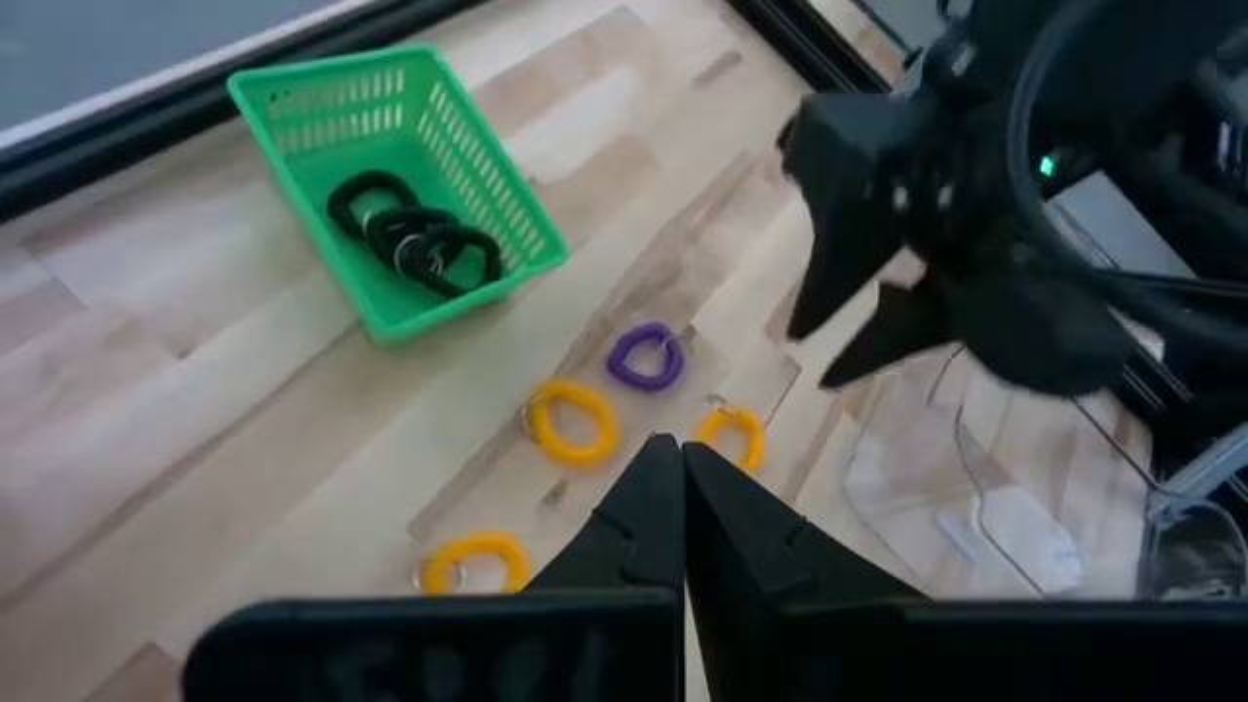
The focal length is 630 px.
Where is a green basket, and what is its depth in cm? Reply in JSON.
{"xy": [357, 114], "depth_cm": 36.3}
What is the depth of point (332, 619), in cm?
3.5
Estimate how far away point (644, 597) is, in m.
0.036
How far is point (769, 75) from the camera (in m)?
0.595
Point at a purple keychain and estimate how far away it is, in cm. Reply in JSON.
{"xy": [652, 332], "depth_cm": 41.7}
